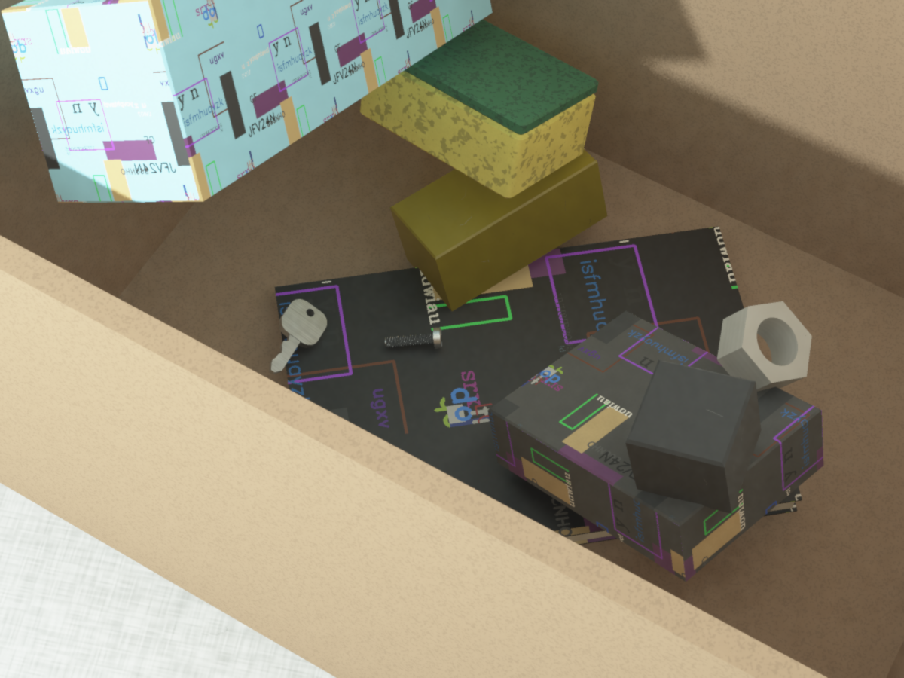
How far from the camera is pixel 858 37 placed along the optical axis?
0.67 meters

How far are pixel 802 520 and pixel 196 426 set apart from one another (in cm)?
30.1

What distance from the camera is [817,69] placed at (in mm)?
695

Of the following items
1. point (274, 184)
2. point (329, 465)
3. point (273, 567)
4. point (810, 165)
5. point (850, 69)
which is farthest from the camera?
point (274, 184)

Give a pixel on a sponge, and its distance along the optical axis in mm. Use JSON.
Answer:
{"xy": [490, 108], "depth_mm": 699}

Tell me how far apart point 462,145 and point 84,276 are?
17.6 centimetres

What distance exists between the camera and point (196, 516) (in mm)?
619

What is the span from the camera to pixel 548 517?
0.71m

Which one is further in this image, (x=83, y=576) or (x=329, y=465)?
(x=83, y=576)

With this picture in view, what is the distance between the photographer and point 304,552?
58.5 cm

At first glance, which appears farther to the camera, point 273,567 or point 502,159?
point 502,159

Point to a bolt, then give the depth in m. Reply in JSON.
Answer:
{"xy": [416, 340], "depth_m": 0.747}

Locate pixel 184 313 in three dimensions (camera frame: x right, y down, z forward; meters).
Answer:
(-0.124, -0.012, 0.773)

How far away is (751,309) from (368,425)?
0.18 m

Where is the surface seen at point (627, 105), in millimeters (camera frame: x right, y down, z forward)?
(82, -109, 780)

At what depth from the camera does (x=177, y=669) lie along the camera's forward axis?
0.69 m

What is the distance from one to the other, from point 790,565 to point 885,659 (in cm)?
5.5

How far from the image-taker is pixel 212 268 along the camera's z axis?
2.577ft

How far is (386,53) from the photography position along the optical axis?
0.65m
